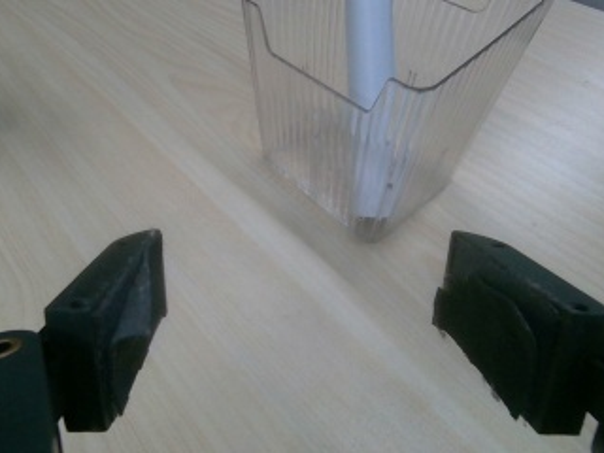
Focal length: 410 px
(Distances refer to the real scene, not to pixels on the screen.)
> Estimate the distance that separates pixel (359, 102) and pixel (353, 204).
2.1 in
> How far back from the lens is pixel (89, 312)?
2.4 in
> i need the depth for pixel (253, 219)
9.7 in
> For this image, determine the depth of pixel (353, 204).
8.9 in
